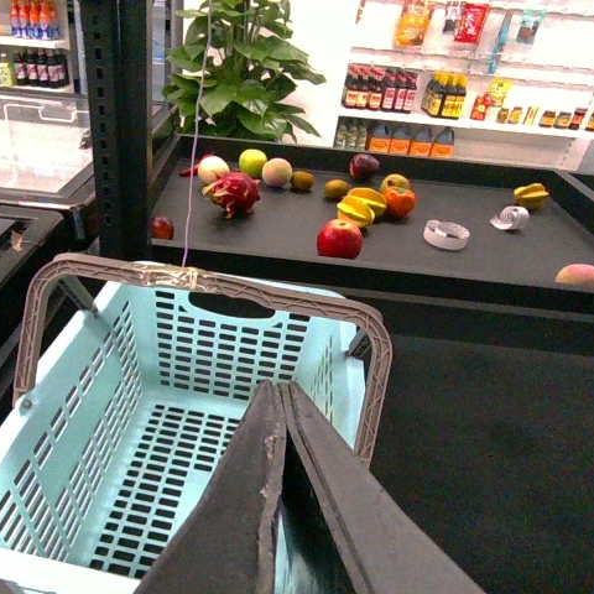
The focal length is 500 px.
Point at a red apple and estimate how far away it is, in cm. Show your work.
Location: (340, 240)
Edge pixels: (317, 238), (361, 238)
Apparent size = 361 - 317 = 44 px
Real size ≈ 9.4 cm
Depth = focal length * real size / apparent size = 500 * 9.4 / 44 = 106.8 cm
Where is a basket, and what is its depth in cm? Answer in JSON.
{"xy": [100, 460], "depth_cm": 55.9}
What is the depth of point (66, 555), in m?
0.499
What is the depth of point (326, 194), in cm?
139.2
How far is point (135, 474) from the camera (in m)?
0.591
